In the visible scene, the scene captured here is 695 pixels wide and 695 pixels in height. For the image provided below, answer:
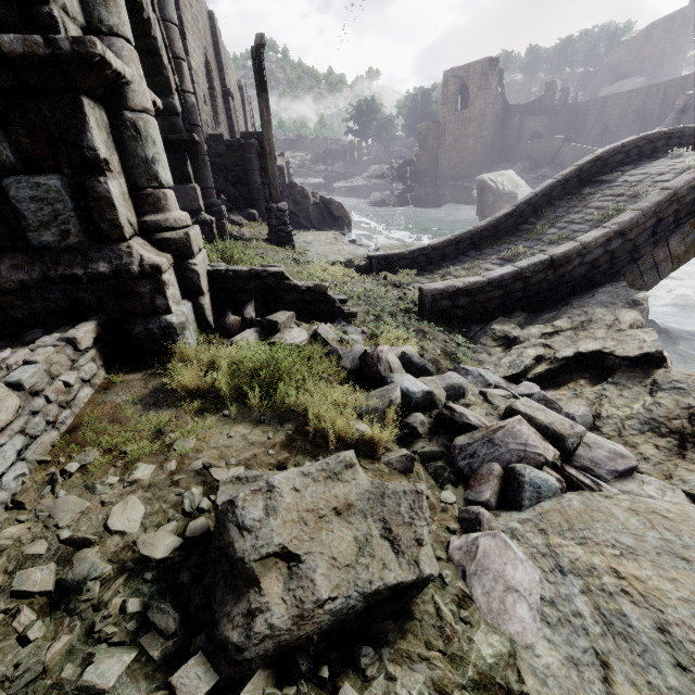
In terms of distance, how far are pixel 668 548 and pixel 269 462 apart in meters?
2.77

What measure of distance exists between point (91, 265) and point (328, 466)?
3.14 meters

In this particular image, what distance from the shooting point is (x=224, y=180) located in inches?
511

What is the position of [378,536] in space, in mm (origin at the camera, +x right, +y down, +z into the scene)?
(170, 1044, 1914)

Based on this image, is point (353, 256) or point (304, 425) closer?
point (304, 425)

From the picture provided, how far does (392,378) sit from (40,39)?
4.06m

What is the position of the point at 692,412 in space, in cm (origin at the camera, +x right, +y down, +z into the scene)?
(388, 73, 391)

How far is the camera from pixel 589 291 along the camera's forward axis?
23.9ft

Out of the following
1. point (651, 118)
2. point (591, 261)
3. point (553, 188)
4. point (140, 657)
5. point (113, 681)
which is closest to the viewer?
point (113, 681)

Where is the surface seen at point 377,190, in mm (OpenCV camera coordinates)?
(4273, -22451, 49719)

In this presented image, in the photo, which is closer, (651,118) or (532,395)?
(532,395)

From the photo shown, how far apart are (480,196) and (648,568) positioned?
29942 mm

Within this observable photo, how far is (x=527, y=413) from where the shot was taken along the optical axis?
355 centimetres

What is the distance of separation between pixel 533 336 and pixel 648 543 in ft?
14.7

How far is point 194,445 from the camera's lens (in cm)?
270

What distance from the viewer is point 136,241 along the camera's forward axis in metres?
3.71

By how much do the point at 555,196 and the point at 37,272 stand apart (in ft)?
41.0

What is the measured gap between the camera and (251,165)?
12.8 metres

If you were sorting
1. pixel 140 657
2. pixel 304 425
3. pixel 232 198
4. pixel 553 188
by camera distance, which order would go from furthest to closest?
pixel 232 198 → pixel 553 188 → pixel 304 425 → pixel 140 657

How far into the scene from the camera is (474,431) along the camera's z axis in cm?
317

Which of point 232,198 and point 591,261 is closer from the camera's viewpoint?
point 591,261

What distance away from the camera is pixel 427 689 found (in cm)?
161

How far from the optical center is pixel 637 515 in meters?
2.50
